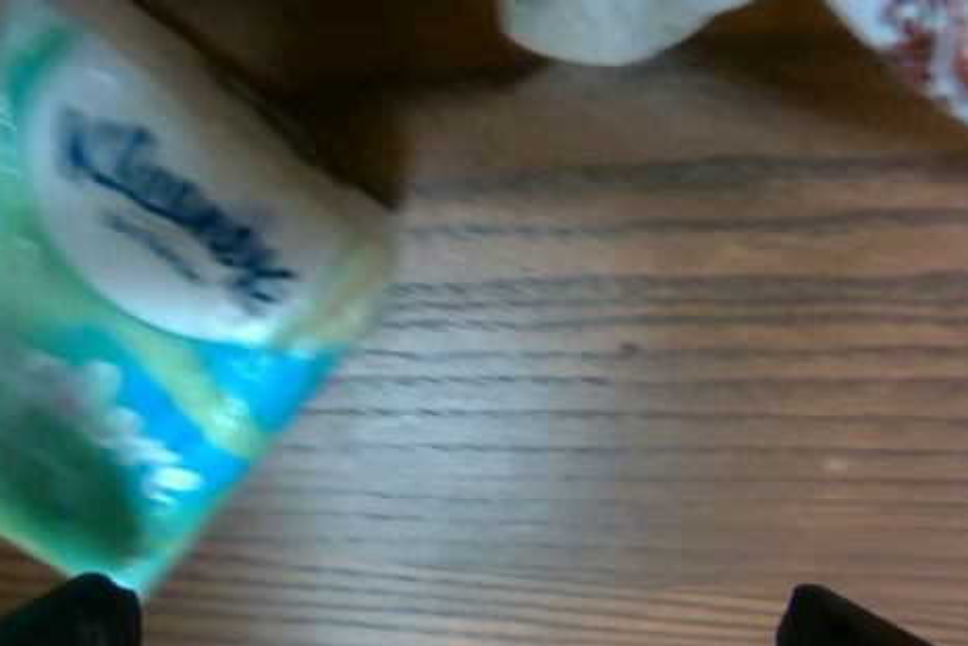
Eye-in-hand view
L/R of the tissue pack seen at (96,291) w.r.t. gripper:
Left
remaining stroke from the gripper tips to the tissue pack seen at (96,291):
0.007 metres
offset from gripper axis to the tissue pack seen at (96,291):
Left: 0.042 metres, then up: 0.046 metres
